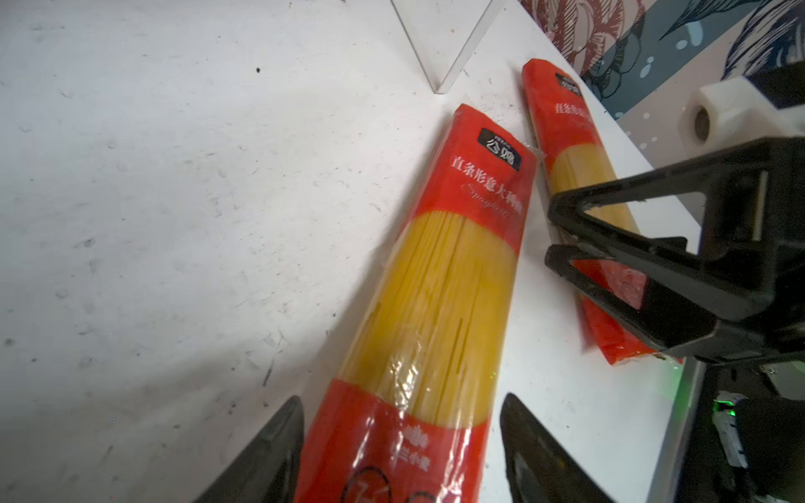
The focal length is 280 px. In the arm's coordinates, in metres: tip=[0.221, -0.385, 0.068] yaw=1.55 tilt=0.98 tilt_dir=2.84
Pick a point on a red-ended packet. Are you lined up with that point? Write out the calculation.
Red-ended packet: at (434, 279)
Spot straight below the gripper: (370, 406)
Gap right in the picture ~ 0.034 m
Gap up in the picture ~ 0.058 m
Picture right, in the arm's axes = (cos(yaw), sin(yaw)) = (cos(1.55), sin(1.55)) = (0.021, 1.000)
Picture up, in the arm's axes = (-sin(yaw), cos(yaw)) = (-1.000, 0.021)
Move = gap right * picture right + gap up * picture up = 0.034 * (0.021, 1.000) + 0.058 * (-1.000, 0.021) = (-0.057, 0.035) m
Goal = tip + move = (0.221, -0.385) + (-0.057, 0.035) = (0.164, -0.350) m
Length of the move = sqrt((-0.057)**2 + 0.035**2) = 0.067 m
Lined up (within 0.02 m)? 0.067 >= 0.02, so no
